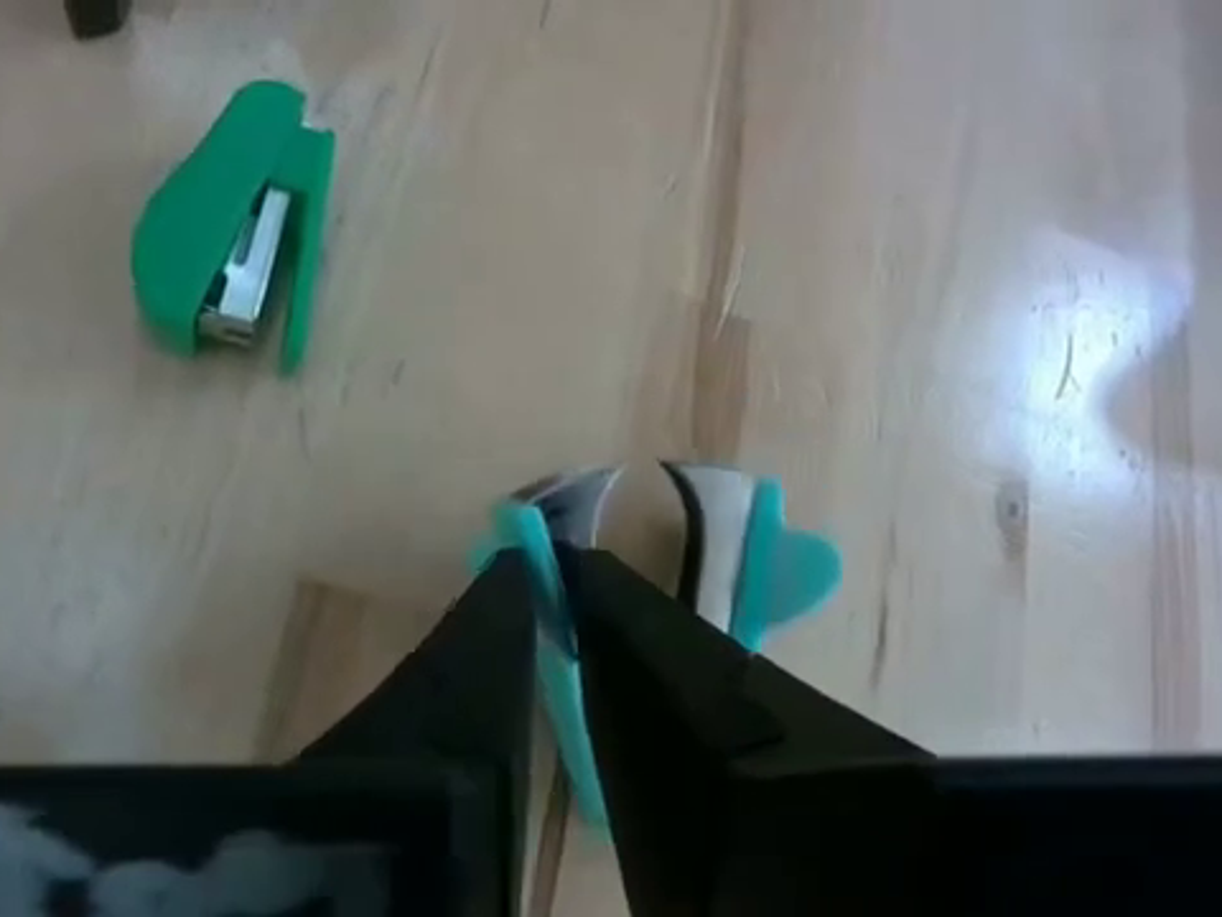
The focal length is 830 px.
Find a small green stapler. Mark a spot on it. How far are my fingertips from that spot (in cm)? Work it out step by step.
Where the fingertips would meet: pixel (571, 600), depth ≈ 10.9 cm
Small green stapler: pixel (235, 233), depth ≈ 11.2 cm
Forward = object depth − fingertip depth = 11.2 − 10.9 = 0.3 cm
Right of the fingertips ≈ -4.5 cm
Down from the fingertips ≈ -4.9 cm
Total distance = √(forward² + right² + down²) = √(0.3² + (-4.5)² + (-4.9)²) = 6.7 cm
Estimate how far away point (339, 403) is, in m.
0.13
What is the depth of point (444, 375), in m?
0.13
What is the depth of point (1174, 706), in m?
0.16
